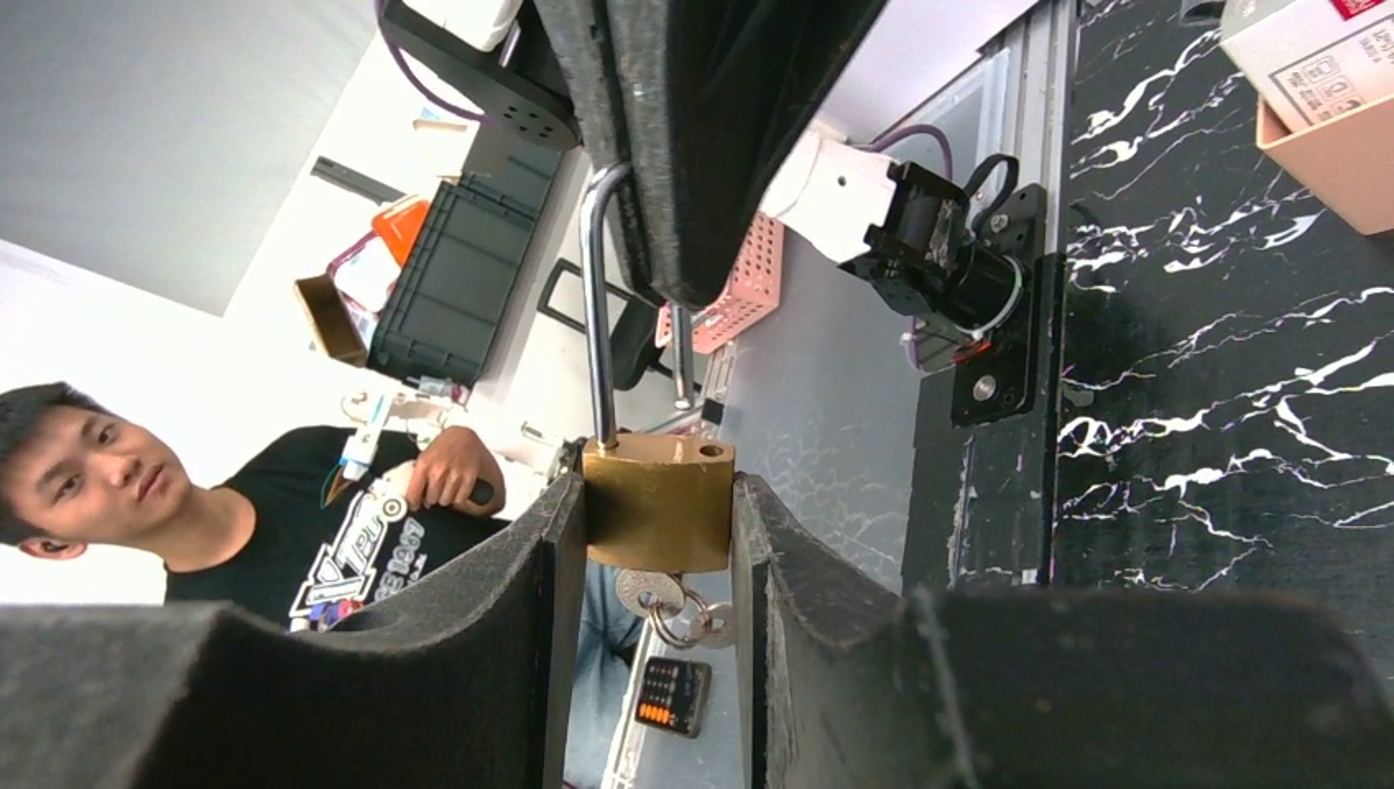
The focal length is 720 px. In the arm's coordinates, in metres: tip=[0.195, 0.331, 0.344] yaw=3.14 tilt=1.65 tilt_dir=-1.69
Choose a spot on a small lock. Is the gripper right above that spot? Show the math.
Small lock: pixel (660, 480)
Where the gripper would land: (660, 486)
Error right in the image ≈ 0.008 m
Error up in the image ≈ -0.007 m
Image right, in the arm's axes = (cos(yaw), sin(yaw)) = (cos(3.14), sin(3.14)) = (-1.000, 0.002)
Image up, in the arm's axes = (-sin(yaw), cos(yaw)) = (-0.002, -1.000)
Move = error right · image right + error up · image up = 0.008 · (-1.000, 0.002) + (-0.007) · (-0.002, -1.000) = (-0.008, 0.007) m
New position = tip + move = (0.195, 0.331) + (-0.008, 0.007) = (0.187, 0.338) m
Length of the move = √((-0.008)² + 0.007²) = 0.011 m
Lined up (within 0.02 m)? 0.011 < 0.02, so yes
